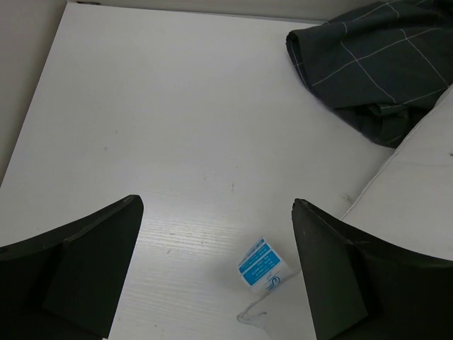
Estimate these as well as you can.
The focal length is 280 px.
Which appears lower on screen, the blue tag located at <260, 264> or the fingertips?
the blue tag located at <260, 264>
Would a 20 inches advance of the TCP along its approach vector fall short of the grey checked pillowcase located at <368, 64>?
no
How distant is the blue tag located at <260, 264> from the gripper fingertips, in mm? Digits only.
181
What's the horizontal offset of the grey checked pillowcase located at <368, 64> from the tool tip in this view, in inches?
8.8 to the right
